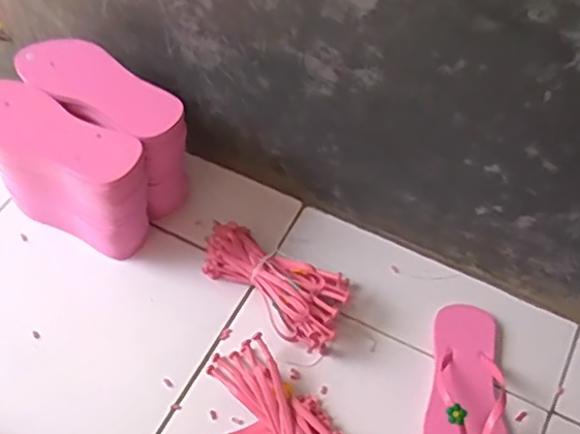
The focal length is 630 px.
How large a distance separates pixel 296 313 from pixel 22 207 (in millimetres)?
430

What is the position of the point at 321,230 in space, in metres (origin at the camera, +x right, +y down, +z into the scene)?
(0.044, 0.020, 0.897)

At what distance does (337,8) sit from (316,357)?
16.12 inches

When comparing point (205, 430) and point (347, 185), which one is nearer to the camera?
point (205, 430)

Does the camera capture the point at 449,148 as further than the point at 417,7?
Yes

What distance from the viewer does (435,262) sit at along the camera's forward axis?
0.860 meters

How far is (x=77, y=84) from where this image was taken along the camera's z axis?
786mm

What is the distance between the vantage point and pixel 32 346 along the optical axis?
790 mm

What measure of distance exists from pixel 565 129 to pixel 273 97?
0.343m

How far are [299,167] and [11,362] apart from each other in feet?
1.479

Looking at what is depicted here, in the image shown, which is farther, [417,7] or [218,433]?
[218,433]

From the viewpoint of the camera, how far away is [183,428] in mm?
739

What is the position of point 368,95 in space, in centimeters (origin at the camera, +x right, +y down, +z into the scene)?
(8.8, -13.6, 71.9)

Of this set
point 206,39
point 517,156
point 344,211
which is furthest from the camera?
point 344,211

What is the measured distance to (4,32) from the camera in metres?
0.996

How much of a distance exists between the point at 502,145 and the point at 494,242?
164 mm

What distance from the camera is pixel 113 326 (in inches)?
32.17

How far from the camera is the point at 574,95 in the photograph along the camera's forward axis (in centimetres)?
59.3

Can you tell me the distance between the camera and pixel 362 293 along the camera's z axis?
84.4cm

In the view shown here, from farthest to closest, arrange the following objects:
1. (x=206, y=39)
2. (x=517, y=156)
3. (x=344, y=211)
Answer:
(x=344, y=211) > (x=206, y=39) > (x=517, y=156)

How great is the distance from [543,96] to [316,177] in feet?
1.109

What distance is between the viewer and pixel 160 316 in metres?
0.822

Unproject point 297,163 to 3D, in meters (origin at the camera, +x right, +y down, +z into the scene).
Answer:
(0.010, -0.073, 0.878)
